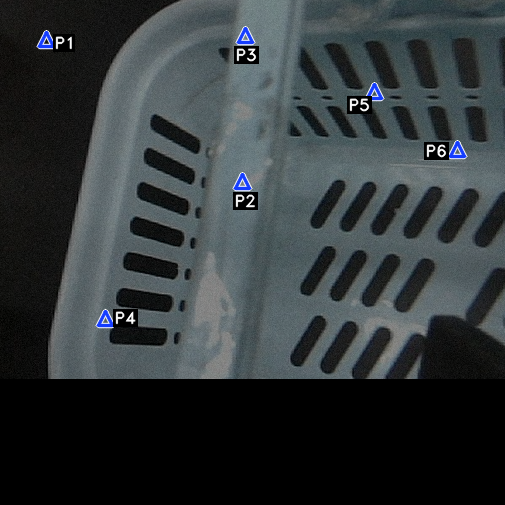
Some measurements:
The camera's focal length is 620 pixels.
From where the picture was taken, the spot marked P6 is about 0.344 metres away.
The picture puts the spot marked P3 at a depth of 0.130 metres.
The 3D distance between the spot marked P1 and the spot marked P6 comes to 0.338 metres.
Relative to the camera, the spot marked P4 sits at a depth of 0.264 metres.
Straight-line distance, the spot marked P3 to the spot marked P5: 0.176 metres.
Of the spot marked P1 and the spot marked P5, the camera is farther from the spot marked P1.
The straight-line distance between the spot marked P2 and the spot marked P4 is 0.164 metres.
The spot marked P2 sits 0.124 metres from the camera.
